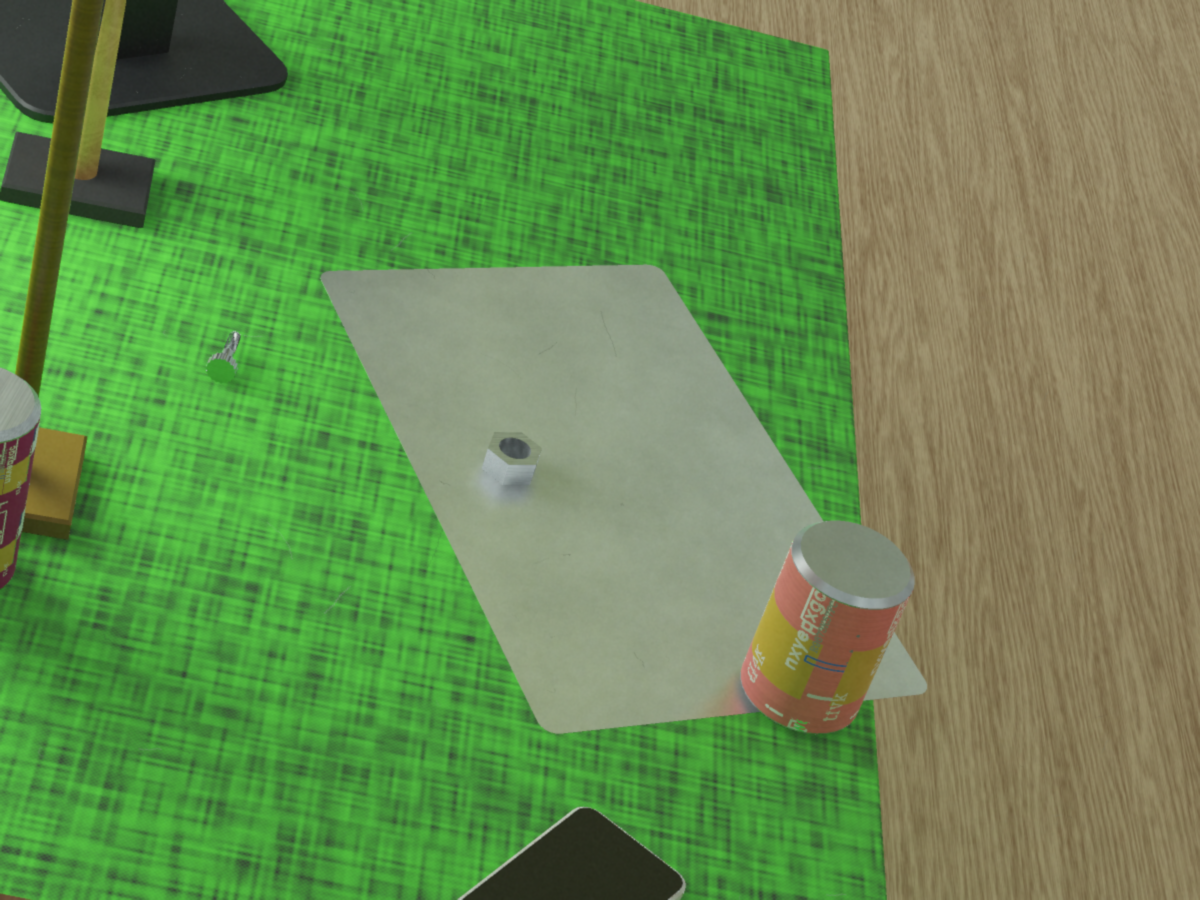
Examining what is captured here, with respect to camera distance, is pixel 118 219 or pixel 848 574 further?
pixel 118 219

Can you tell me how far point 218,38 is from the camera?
1.933 m

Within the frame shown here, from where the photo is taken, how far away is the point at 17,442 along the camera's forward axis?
1.362 meters

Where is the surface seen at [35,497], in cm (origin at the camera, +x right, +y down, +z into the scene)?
(-32.4, 2.7, 148.1)

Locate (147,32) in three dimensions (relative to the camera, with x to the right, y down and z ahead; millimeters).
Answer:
(-329, -304, 1875)

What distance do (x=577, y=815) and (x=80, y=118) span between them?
45.8 cm

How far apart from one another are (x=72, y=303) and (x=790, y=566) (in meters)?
0.509

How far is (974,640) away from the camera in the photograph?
105.80 inches

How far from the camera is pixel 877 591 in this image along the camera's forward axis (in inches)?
57.49

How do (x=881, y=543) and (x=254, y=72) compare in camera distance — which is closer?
(x=881, y=543)

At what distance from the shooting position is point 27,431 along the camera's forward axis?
1.365 meters

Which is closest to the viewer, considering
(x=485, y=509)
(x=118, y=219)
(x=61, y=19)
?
(x=485, y=509)

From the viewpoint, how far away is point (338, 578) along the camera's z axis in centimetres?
151.8

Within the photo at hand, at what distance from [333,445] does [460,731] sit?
0.813ft

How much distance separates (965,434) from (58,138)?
177.6cm

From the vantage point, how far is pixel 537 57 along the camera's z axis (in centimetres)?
205.7

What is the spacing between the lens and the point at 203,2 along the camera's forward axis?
1968mm
